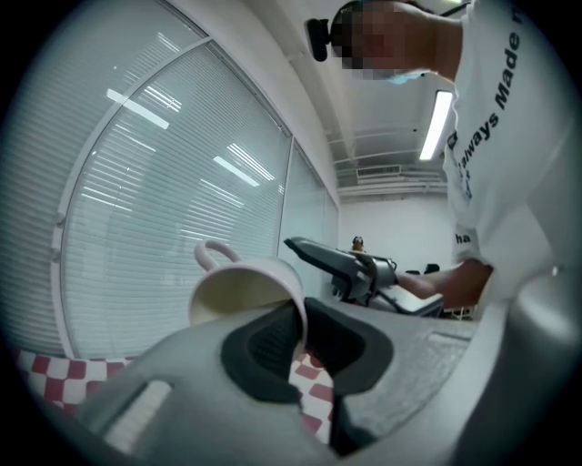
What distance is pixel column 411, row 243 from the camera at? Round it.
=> ~245 cm
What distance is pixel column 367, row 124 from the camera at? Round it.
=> ~185 cm
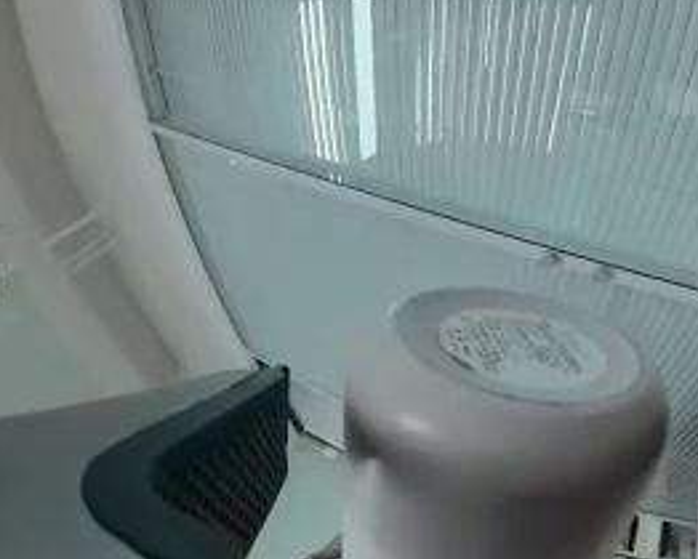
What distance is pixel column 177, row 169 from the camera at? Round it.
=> ~129 cm
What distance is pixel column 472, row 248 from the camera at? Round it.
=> ~76 cm
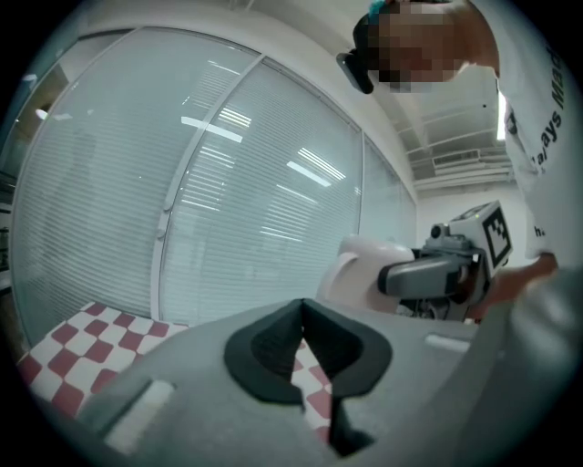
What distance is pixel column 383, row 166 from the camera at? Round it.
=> ~133 cm
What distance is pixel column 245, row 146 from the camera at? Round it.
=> ~55 cm
